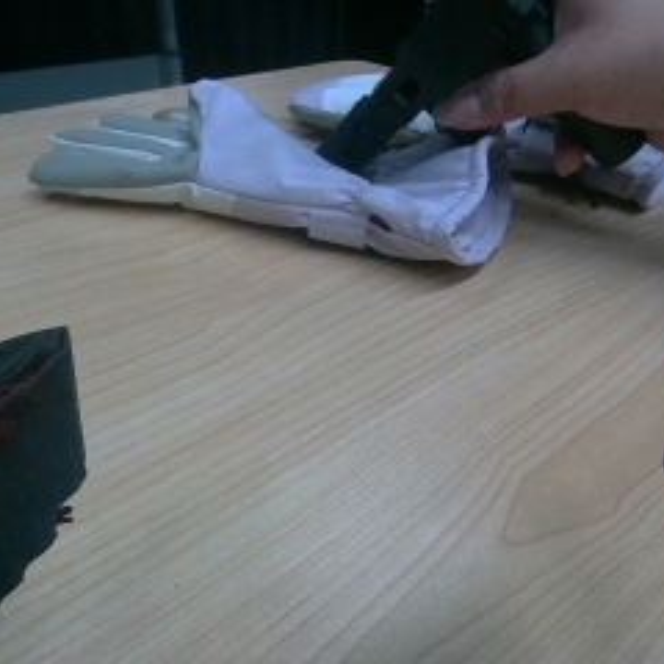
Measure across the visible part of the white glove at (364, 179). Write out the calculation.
True span: about 22.7 cm
Edges: (96, 128), (511, 208)
Apparent span = sqrt((511 - 96)^2 + (208 - 128)^2) = 423 px
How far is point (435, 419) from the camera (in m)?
0.189
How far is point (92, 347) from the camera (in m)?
0.217
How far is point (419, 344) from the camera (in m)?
0.222
